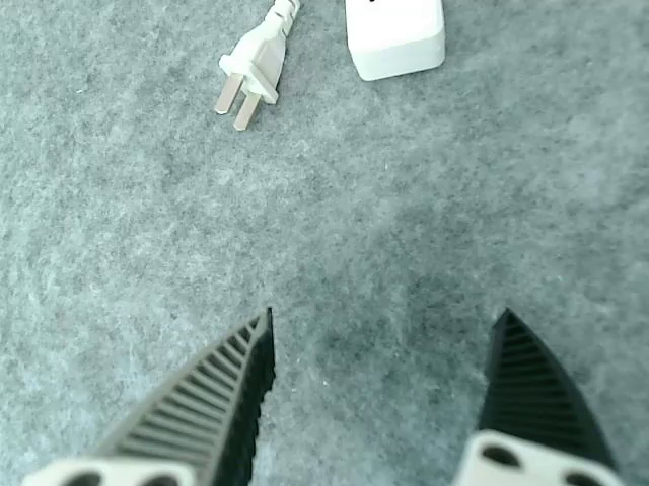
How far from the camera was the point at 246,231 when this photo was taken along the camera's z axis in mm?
164

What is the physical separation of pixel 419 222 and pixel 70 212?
0.139 m

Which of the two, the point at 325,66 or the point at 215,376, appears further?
the point at 325,66

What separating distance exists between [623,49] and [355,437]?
0.143 metres

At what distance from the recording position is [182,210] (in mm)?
173

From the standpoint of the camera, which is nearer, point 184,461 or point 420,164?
point 184,461

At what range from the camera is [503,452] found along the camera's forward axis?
2.81 inches

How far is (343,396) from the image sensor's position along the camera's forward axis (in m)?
0.148

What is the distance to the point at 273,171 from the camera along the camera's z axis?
0.164 meters

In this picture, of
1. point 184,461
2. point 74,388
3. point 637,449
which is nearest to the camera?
point 184,461

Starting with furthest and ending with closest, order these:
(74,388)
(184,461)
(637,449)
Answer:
(74,388)
(637,449)
(184,461)

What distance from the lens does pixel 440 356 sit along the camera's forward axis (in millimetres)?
141

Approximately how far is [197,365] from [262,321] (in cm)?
2.3

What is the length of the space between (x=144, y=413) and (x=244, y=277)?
7.8 centimetres

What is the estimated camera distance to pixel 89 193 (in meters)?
0.187

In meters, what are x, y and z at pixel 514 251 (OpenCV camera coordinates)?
(0.060, 0.004, 0.138)

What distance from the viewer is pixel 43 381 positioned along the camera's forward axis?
183 mm

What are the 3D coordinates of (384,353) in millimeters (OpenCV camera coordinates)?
(22, 36, 144)

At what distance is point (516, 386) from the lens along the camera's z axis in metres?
0.088

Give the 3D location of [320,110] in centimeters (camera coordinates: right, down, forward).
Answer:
(0.2, -4.5, 16.1)

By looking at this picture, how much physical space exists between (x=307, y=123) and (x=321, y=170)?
1.8cm

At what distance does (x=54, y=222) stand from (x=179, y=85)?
0.076 metres
